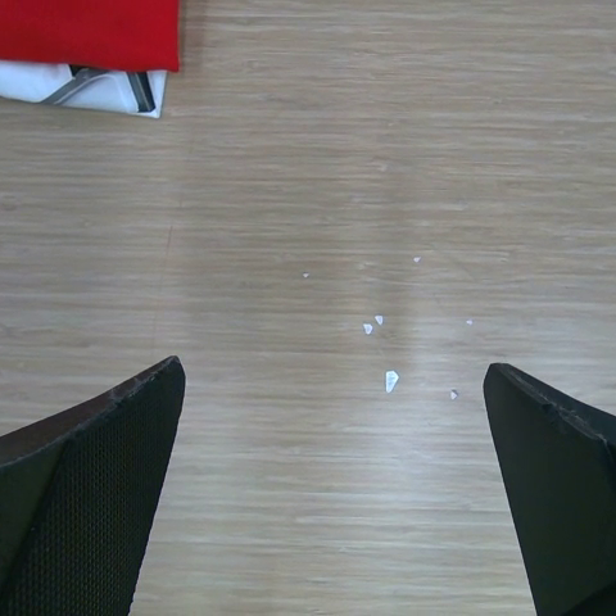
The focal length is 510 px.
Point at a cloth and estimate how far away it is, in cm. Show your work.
Pixel: (34, 82)
Opposite edges: (50, 103), (52, 65)
Span in the image = √((52 - 50)² + (103 - 65)²) = 38 px
Physical span ≈ 2.6 cm
Depth = focal length × physical span / span in the image = 510 × 2.6 / 38 = 34.9 cm
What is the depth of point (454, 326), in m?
0.367
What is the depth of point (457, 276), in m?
0.368
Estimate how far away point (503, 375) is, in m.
0.136
